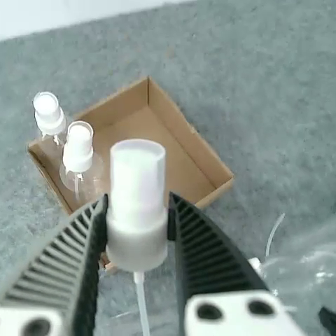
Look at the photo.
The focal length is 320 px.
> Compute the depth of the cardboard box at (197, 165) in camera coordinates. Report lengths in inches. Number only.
16.9
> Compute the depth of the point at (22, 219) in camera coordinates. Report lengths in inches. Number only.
15.1
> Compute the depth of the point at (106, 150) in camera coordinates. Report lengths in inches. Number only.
16.9
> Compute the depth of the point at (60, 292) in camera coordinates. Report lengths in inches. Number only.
3.3
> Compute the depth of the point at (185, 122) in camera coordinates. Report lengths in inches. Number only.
16.3
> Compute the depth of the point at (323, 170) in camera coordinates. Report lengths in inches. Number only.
17.7
